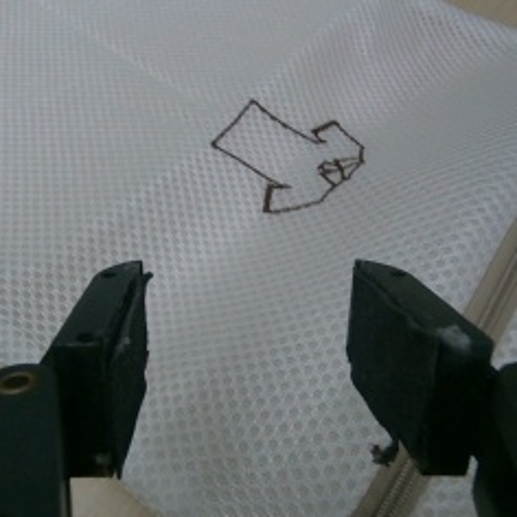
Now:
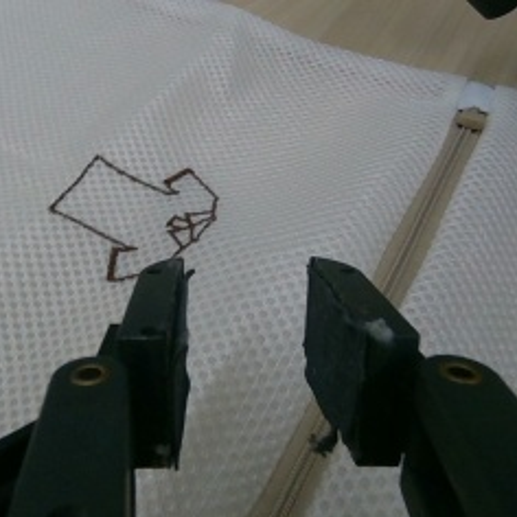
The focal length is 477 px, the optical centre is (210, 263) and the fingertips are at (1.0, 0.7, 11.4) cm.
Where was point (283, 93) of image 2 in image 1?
[424, 56]
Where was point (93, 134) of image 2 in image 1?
[249, 79]
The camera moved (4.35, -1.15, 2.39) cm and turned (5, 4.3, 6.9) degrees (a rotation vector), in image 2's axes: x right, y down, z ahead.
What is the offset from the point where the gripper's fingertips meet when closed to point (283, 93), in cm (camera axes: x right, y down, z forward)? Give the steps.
Same point in image 1: (424, 56)
Lens distortion: small
With the camera's turn undone = (424, 56) rotated by (-5, -4.3, -6.9) degrees = (354, 88)
Parallax in x = 354 − 283 = 71 px
Pixels from centre = 354 − 210 = 144 px
Depth = (focal length × move right − pixels from centre × move ahead) ÷ parallax = (477 × 4.35 − 144 × 2.39) ÷ 71 = (2074.95 − 344.16) ÷ 71 = 1730.79 ÷ 71 = 24.4 cm
Right of the camera = (x − centre x) × depth ÷ focal length = (283 − 210) × 24.4 ÷ 477 = 3.7 cm
Down from the camera = (y − centre y) × depth ÷ focal length = (93 − 263) × 24.4 ÷ 477 = -8.7 cm
From the fingertips = (right, down, depth) − fingertips = (3.7, -8.7, 24.4) − (1.0, 0.7, 11.4) = (2.7, -9.4, 13.0) cm
Would the fingertips close on that exact spot? no
